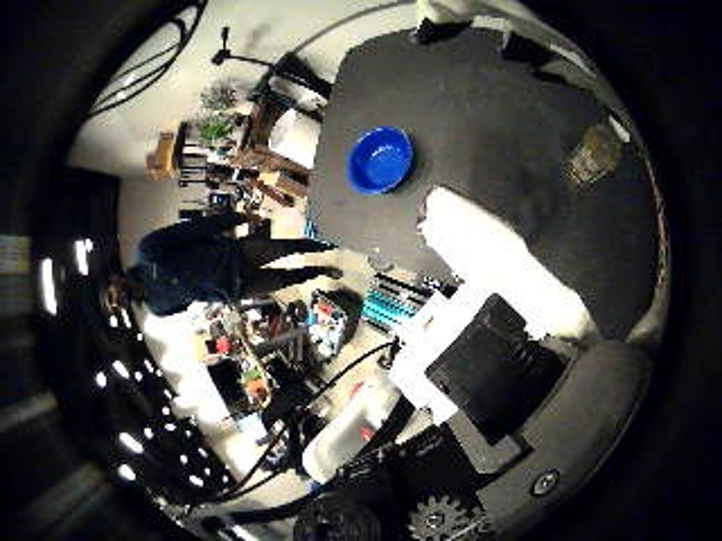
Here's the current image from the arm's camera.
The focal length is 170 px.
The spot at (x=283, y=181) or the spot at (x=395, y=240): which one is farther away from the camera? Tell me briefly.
That's the spot at (x=283, y=181).

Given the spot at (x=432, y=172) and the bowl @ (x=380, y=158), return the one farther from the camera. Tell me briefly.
Probably the bowl @ (x=380, y=158).

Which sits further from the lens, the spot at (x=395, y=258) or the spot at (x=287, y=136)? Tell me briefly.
That would be the spot at (x=287, y=136).

